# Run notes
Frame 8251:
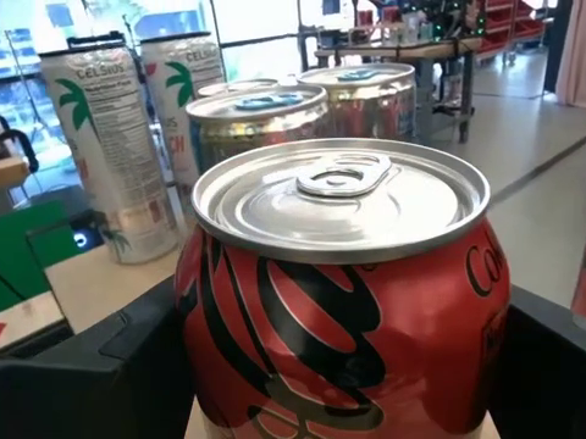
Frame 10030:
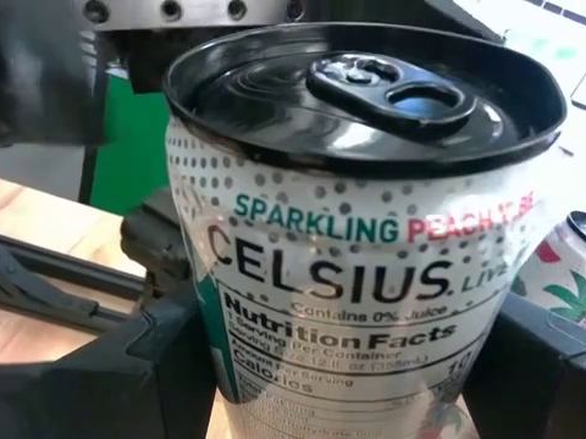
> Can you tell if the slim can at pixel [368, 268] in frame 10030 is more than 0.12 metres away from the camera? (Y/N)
N
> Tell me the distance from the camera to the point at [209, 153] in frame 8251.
about 0.13 metres
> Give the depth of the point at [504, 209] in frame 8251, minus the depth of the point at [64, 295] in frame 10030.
1.87 metres
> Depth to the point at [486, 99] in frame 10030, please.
about 0.07 metres
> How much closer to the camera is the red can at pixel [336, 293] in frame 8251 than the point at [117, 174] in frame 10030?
1.37 metres
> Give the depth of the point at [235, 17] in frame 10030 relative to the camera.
about 0.13 metres
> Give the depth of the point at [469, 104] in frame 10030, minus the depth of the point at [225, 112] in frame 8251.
-0.07 metres
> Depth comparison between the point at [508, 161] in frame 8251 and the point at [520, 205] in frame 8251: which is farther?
the point at [508, 161] in frame 8251
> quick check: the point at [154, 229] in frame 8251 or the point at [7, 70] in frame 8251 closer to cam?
the point at [154, 229] in frame 8251
